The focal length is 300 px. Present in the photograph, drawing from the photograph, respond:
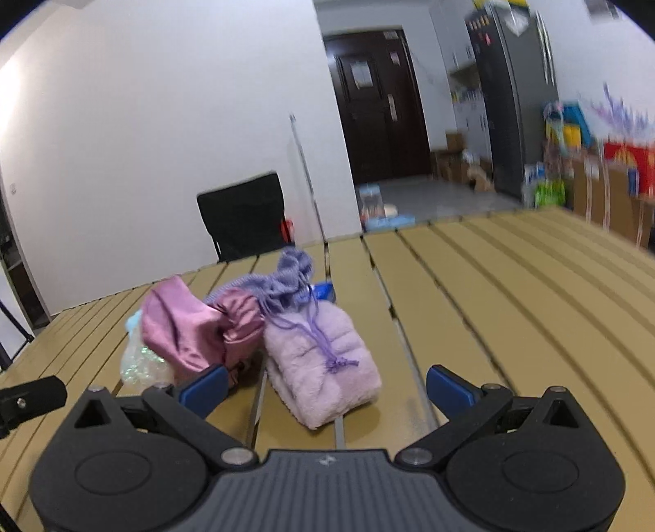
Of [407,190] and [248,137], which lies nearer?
[248,137]

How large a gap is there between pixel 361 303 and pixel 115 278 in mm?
2168

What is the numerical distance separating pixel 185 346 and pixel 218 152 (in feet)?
5.355

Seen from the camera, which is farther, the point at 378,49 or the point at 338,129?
the point at 378,49

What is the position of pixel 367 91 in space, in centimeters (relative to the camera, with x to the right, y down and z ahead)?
(48.5, -259.8, 320.4)

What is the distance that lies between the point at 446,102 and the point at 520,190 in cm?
212.3

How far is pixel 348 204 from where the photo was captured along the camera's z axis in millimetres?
1657

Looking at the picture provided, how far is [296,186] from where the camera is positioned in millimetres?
1600

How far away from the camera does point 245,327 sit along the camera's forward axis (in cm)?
18.4

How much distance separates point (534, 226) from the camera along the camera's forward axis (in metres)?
0.404

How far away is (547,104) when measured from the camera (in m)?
1.560

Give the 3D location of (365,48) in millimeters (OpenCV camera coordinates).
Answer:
(467, -3152, 2912)

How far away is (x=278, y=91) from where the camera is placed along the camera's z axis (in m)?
1.345

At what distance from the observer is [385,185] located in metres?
3.725

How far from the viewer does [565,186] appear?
1677mm

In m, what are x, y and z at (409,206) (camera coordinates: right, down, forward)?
(0.748, -0.836, 2.680)

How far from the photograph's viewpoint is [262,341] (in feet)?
0.649

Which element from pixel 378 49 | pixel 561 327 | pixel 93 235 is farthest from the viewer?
pixel 378 49

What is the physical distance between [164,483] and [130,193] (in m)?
2.049

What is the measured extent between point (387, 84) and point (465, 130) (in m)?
1.157

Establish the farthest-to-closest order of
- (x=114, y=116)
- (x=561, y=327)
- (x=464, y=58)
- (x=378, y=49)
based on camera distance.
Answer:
(x=378, y=49) > (x=464, y=58) > (x=114, y=116) > (x=561, y=327)

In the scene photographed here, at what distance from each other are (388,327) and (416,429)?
0.114 metres

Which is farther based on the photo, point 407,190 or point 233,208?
point 407,190
